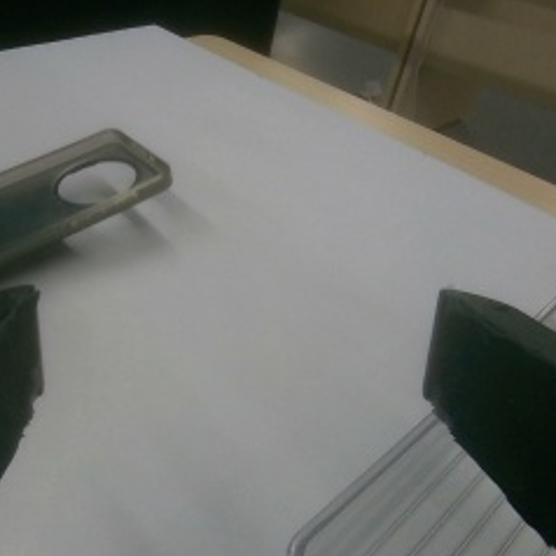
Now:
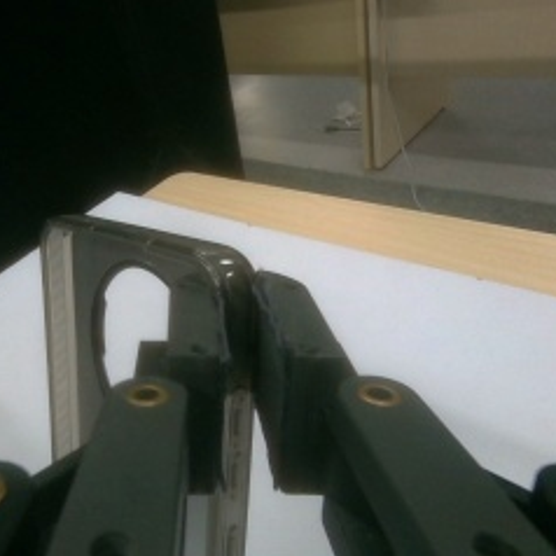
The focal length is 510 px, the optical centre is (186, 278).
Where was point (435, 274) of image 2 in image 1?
[395, 145]
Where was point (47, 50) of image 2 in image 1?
out of view
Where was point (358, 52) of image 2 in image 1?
[405, 29]
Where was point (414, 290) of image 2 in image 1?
[374, 148]
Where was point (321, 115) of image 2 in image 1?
[349, 85]
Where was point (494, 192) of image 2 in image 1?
hidden
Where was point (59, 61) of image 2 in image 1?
out of view
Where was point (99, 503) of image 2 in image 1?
on the gripper
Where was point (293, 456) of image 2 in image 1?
on the gripper
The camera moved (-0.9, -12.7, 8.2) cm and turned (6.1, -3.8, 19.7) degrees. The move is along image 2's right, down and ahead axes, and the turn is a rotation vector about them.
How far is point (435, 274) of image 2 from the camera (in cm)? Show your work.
Same point in image 1: (395, 145)
Lens distortion: small
Without the rotation = (395, 145) rotated by (-6.1, 3.8, -19.7) degrees = (380, 130)
Shift in y = 130 − 274 = -144 px
Pixels from centre = 130 − 278 = -148 px
Depth = (focal length × move down − pixels from centre × move ahead) / shift = (510 × (-12.7) − (-148) × 8.2) / (-144) = (-6477 − (-1213.6)) / (-144) = -5263.4 / (-144) = 36.6 cm
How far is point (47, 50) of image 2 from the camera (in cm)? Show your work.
Same point in image 1: out of view, so can't triangulate
Depth ≈ 126.7 cm
